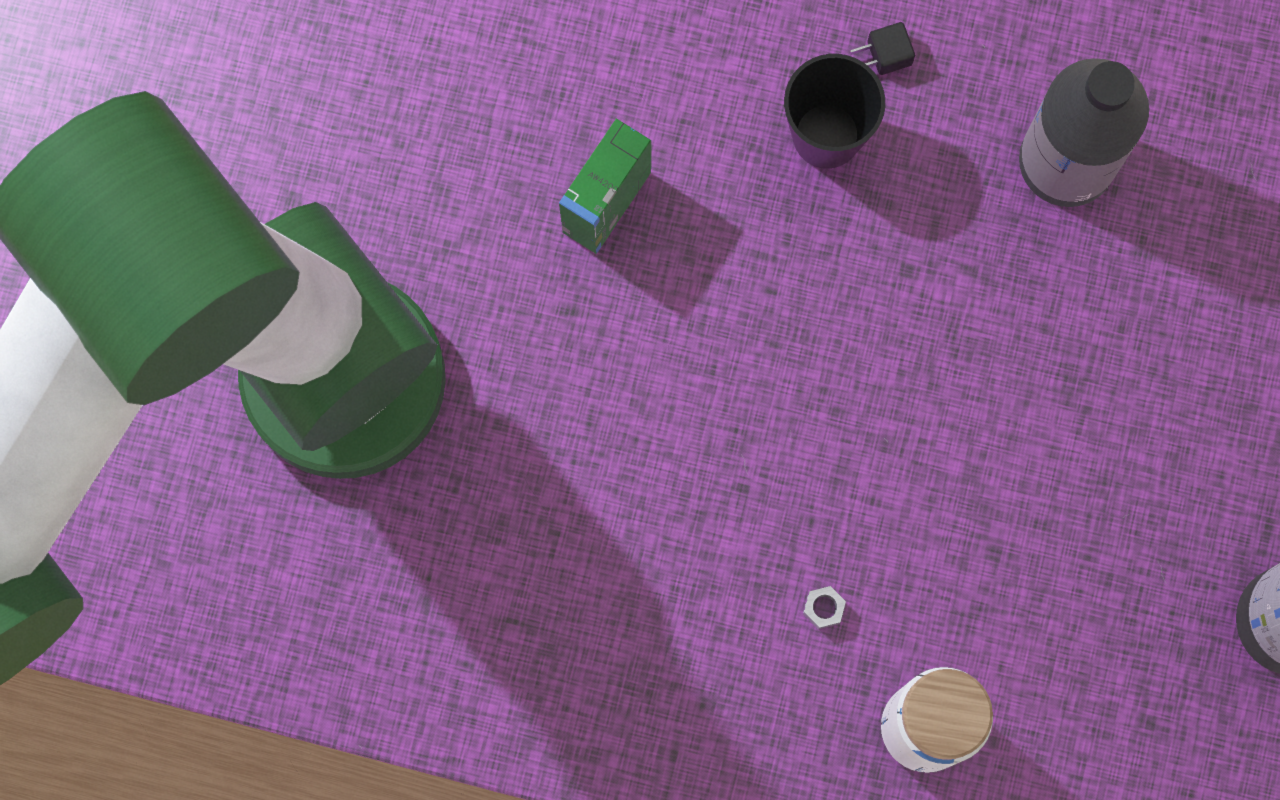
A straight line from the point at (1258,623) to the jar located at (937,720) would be 0.25 m long.
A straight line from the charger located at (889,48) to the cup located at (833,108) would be 0.06 m long.
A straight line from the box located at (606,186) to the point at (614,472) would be 0.20 m long.
